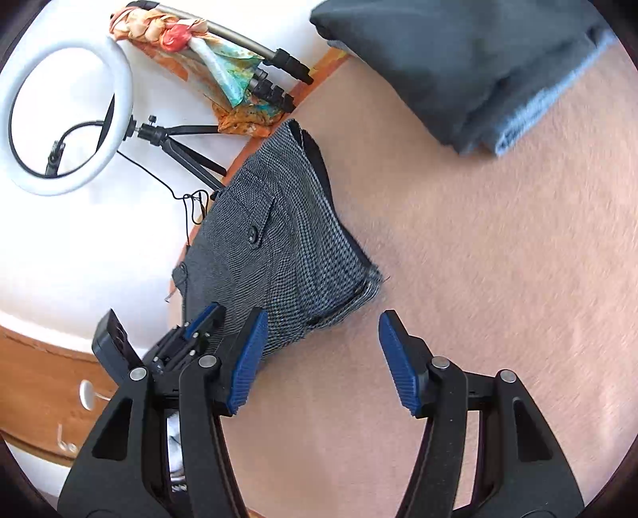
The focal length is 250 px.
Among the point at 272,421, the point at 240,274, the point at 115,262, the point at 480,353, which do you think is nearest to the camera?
the point at 480,353

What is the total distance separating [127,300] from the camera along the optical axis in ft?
2.530

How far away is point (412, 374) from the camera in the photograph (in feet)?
0.231

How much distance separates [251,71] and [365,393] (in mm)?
355

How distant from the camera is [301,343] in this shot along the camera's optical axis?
188 millimetres

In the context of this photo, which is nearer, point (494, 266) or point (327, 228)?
point (494, 266)

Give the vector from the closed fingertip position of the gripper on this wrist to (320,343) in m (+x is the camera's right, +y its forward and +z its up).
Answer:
(0.000, 0.045, -0.029)

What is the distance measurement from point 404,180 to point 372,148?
49mm

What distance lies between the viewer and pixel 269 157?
224 mm

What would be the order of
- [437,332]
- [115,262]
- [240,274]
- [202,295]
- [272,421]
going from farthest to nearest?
[115,262], [202,295], [240,274], [272,421], [437,332]

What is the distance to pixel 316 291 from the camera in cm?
14.4

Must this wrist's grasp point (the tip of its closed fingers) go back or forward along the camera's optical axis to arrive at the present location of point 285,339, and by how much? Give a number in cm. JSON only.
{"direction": "forward", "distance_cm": 3.2}

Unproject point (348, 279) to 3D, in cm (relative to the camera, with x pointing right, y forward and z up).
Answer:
(1.6, 13.1, -1.3)

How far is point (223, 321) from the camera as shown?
0.243 m

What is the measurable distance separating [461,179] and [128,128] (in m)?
0.402

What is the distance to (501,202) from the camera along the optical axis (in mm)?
103

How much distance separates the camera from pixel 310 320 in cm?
14.7

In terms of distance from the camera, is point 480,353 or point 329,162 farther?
point 329,162

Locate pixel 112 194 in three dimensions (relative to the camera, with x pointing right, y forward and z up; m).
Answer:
(-0.486, 0.412, 0.142)

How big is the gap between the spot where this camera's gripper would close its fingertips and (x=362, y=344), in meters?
0.037

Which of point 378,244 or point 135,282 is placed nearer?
point 378,244

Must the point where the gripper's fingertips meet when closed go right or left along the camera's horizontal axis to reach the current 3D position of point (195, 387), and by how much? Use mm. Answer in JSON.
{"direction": "left", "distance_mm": 40}

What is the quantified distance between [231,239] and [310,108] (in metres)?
0.195

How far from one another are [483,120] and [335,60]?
284 mm

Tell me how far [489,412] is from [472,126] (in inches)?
5.11

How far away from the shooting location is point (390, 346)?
3.69 inches

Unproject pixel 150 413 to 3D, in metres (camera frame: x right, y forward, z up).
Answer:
(-0.052, 0.051, -0.049)
